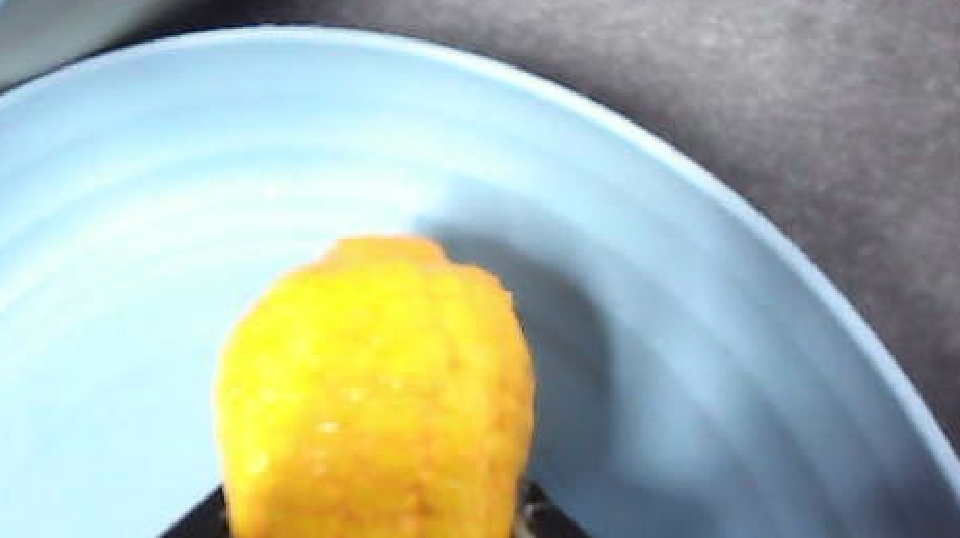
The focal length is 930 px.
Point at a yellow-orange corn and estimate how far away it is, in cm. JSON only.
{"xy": [375, 393], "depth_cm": 9.9}
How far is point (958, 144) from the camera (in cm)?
12.8
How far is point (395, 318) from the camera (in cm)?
10.3
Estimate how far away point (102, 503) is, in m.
0.154
